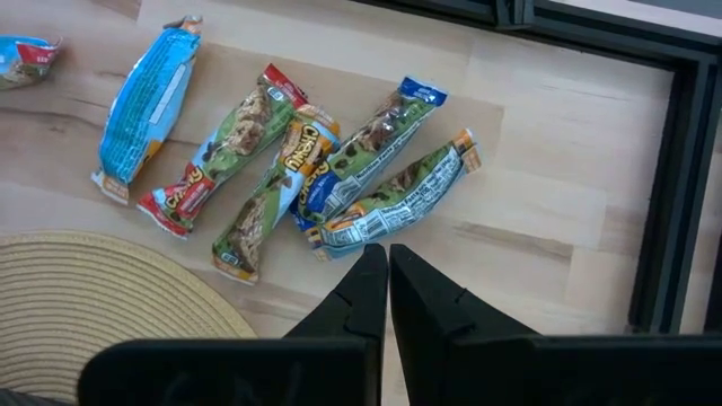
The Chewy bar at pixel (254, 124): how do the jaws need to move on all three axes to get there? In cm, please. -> left by 8.1; up by 1.6; forward by 15.5
